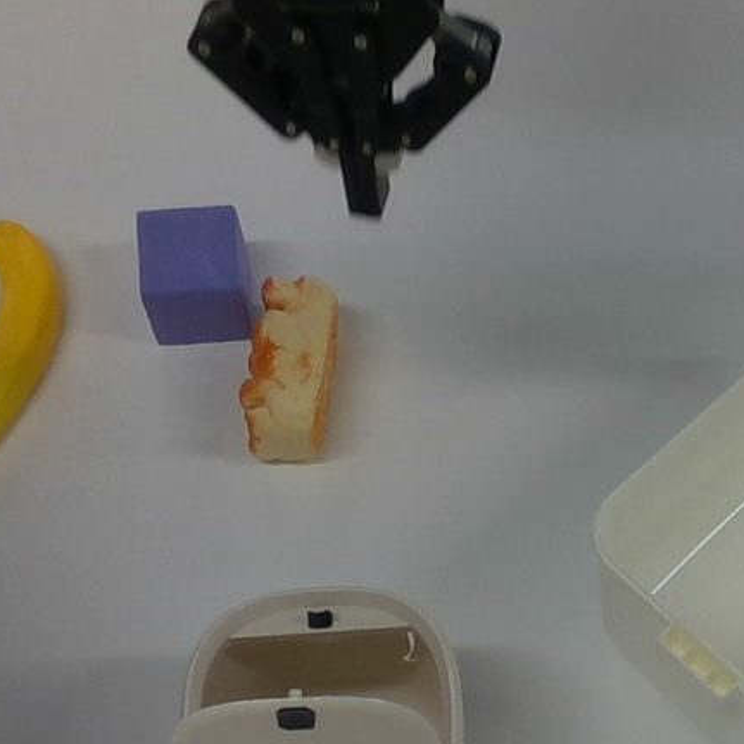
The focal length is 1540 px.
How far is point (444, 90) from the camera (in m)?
0.627
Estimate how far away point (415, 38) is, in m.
0.610
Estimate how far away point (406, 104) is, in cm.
65.5
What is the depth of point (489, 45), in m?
0.623
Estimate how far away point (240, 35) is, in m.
0.631
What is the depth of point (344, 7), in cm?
57.4
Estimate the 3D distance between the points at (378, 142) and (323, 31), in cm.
5.6
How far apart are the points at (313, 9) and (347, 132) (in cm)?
9.2
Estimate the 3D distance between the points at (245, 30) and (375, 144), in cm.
6.9
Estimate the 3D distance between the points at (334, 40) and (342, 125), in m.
0.045
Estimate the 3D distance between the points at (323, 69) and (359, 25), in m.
0.031
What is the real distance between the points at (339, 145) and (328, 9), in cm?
9.4
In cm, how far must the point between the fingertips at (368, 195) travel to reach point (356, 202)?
1.2
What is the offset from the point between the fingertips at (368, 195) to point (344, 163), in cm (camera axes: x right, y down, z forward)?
-0.7, -0.8, -3.0
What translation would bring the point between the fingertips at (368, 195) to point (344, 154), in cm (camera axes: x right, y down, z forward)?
-0.6, -1.0, -3.4
